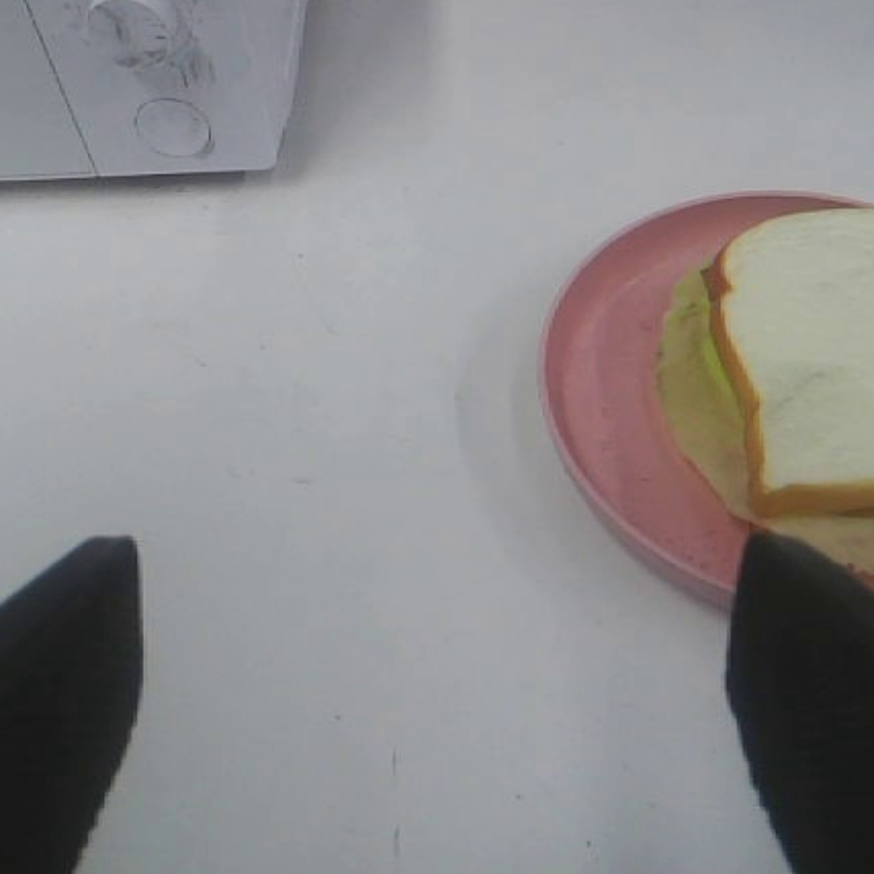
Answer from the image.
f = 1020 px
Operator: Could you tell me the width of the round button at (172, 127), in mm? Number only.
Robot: 36
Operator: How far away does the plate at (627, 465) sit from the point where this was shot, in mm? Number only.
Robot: 408
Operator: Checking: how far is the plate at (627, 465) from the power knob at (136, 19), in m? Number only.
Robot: 0.276
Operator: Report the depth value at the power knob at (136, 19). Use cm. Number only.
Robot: 43.5
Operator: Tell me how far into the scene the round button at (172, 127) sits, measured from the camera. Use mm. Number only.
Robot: 499
